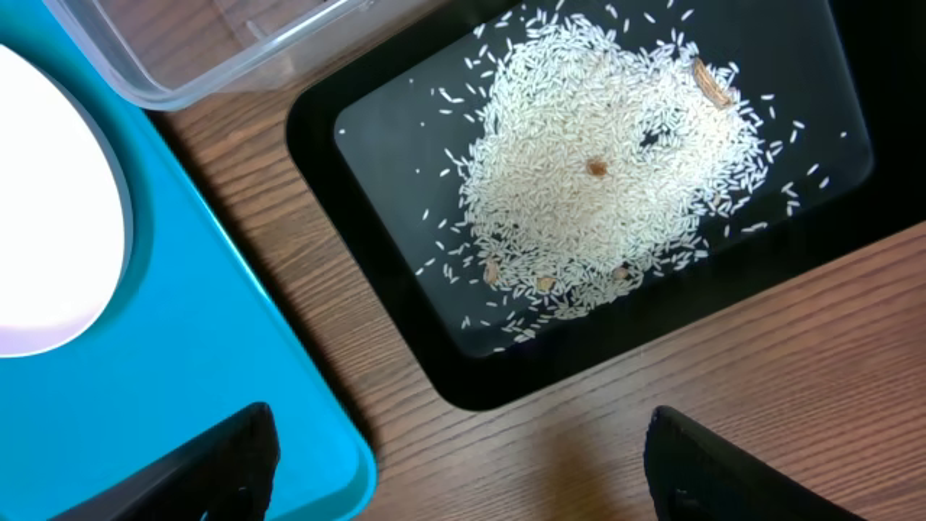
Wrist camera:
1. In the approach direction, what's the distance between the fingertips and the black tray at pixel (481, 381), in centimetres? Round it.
About 16 centimetres.
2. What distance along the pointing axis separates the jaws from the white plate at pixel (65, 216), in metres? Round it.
Roughly 0.18 metres ahead of the tips.
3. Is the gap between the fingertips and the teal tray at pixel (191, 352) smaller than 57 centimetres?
yes
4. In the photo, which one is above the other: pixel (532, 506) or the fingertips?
The fingertips appear above pixel (532, 506) in the photo.
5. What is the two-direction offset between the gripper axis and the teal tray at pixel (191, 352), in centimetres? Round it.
It's 17 centimetres left and 11 centimetres down.
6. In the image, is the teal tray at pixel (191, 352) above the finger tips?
Yes.
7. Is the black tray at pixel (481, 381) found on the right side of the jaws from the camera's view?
yes
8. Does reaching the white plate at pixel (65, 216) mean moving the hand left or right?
Left, I think.
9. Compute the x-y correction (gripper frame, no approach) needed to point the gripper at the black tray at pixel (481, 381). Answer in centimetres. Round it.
Go 1 centimetre right and 12 centimetres down.
